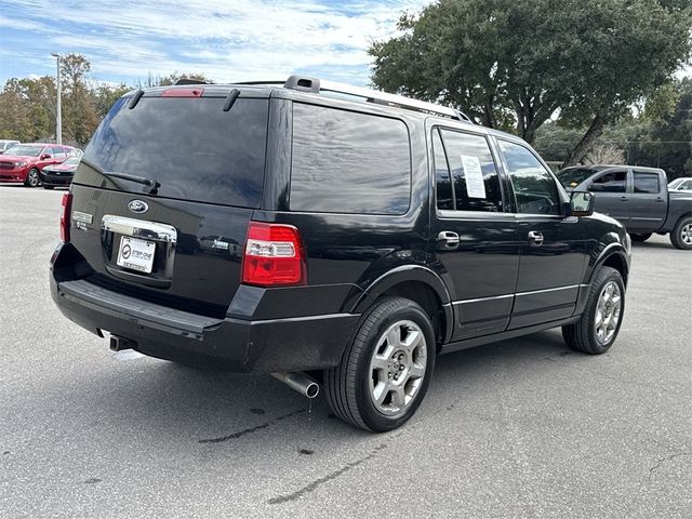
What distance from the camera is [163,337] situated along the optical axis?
10.5ft

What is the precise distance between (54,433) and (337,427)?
61.5 inches

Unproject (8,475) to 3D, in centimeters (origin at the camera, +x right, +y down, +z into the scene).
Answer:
(-158, 101, 300)

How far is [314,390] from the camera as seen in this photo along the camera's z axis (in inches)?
133

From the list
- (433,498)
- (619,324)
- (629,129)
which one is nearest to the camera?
(433,498)

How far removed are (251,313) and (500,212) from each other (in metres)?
2.16

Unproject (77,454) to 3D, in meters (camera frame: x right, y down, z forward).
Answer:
(-1.36, 0.99, 3.23)

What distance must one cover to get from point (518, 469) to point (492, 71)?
22.7 metres

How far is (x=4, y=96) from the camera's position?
47.7m

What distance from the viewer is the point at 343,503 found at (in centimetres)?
292

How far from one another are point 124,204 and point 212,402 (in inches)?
53.5

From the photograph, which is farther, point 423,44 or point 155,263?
point 423,44

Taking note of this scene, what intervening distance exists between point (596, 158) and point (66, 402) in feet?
160

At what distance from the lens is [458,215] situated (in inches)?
159

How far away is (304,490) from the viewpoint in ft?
9.90

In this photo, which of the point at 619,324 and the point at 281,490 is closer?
the point at 281,490

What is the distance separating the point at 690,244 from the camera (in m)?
14.8

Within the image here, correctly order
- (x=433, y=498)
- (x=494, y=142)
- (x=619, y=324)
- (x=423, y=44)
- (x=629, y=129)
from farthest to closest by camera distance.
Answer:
(x=629, y=129)
(x=423, y=44)
(x=619, y=324)
(x=494, y=142)
(x=433, y=498)

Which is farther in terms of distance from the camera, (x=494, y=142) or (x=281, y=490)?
(x=494, y=142)

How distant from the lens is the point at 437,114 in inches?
169

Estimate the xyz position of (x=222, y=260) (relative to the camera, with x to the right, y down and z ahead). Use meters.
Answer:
(-0.60, 0.00, 3.12)

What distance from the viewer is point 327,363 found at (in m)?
3.34

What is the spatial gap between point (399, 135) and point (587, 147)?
82.5 ft
